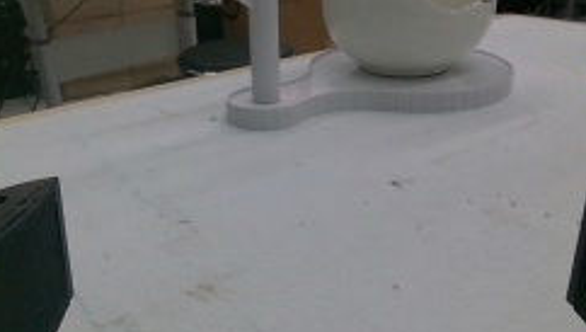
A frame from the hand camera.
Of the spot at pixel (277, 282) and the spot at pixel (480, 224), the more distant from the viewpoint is the spot at pixel (480, 224).
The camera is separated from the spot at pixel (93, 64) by 73.2 inches.
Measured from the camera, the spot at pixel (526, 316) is 7.8 inches away.
